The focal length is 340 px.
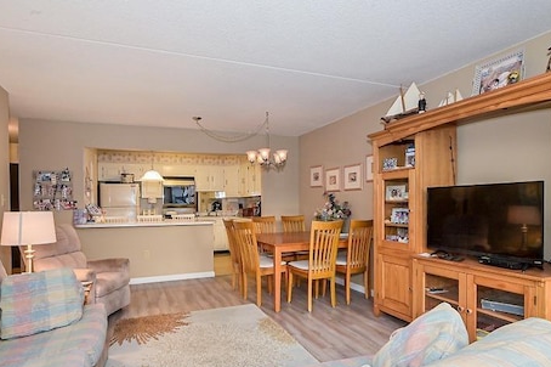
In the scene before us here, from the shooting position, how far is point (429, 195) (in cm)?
312

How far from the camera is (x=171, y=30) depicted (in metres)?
2.43

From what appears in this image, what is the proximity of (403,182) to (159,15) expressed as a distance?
2.67 m

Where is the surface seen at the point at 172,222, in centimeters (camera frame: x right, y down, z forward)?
(-160, 63, 516)

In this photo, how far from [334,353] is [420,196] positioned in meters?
1.59

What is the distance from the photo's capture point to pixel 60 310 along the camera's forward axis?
208 cm

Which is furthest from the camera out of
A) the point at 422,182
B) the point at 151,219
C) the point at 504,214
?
the point at 151,219

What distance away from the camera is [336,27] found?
2.44 meters

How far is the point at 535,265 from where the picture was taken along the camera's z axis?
90.8 inches

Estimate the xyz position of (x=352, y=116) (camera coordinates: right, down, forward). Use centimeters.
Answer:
(107, -92, 485)

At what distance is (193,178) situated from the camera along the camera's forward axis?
755 centimetres

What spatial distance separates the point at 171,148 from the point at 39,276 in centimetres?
344

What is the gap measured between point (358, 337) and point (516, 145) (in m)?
2.07

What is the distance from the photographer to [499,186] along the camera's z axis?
257 cm

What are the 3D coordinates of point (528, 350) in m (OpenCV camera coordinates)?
(0.65, 0.43, 0.86)

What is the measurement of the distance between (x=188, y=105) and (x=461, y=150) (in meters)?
3.03

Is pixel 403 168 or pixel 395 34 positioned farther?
pixel 403 168

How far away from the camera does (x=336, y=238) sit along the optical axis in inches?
149

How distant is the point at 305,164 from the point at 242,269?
2.52 metres

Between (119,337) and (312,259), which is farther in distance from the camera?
(312,259)

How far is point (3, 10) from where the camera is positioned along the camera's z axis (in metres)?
2.12

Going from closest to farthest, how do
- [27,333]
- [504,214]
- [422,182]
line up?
[27,333] < [504,214] < [422,182]

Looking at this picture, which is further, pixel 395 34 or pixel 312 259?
pixel 312 259
